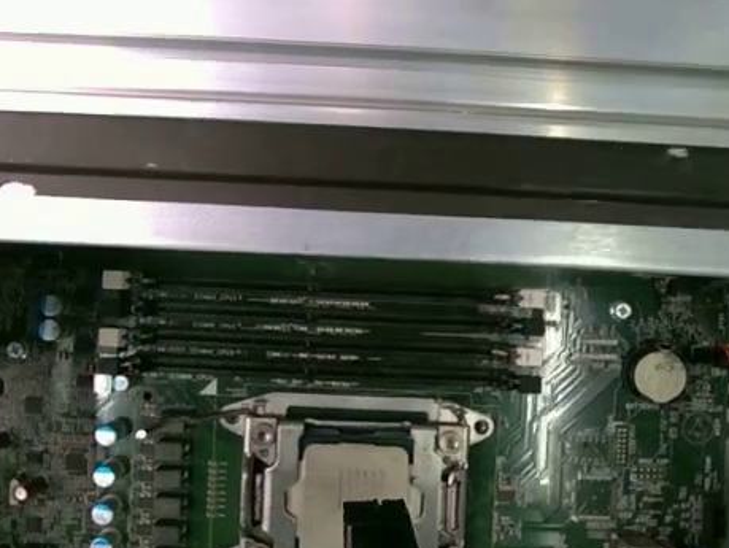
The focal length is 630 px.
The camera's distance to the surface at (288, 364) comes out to twenty-four centimetres.
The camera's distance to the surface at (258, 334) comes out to twenty-three centimetres.
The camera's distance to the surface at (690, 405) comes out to twenty-five centimetres.
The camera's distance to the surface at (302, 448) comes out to twenty-three centimetres.
